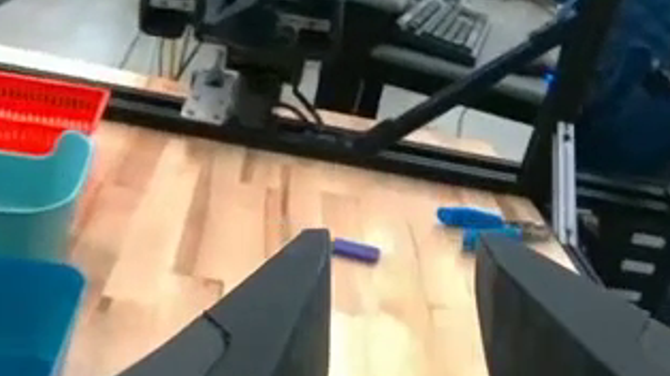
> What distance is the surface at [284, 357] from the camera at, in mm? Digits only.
71
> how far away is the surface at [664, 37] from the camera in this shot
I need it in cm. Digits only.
133.2
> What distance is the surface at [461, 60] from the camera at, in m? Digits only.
1.159
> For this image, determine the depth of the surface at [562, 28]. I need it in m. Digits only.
0.792
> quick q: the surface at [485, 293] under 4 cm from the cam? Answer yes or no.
no
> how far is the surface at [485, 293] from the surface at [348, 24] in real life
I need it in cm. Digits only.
107.7
